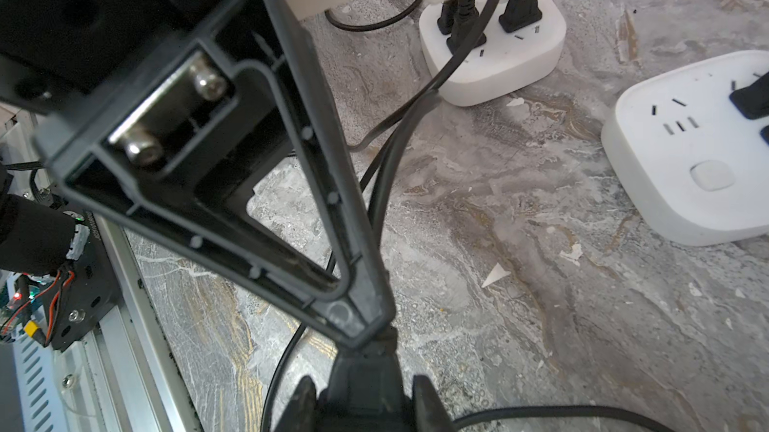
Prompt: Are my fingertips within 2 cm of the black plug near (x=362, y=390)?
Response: yes

